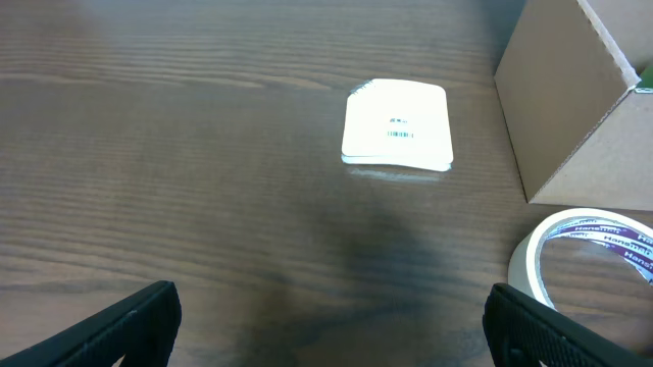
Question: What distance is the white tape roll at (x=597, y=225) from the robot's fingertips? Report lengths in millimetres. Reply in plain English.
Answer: Distance from the claw tips to the white tape roll at (x=597, y=225) is estimated at 186 mm.

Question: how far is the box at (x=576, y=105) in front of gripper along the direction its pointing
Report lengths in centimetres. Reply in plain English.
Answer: The axial distance from the jaws to the box at (x=576, y=105) is 10.6 cm.

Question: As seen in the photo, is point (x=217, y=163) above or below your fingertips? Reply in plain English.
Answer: Point (x=217, y=163) appears above the fingertips in the photo.

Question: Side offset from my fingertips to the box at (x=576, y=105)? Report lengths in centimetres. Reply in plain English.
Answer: The left-right offset of the box at (x=576, y=105) with respect to the end effector is 13.4 cm right.

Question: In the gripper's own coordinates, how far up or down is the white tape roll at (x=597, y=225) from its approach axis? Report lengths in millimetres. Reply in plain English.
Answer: In the tool frame, the vertical correction needed to align with the white tape roll at (x=597, y=225) is 34 mm down.

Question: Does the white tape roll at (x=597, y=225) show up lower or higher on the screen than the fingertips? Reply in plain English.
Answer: The white tape roll at (x=597, y=225) is higher in the picture.

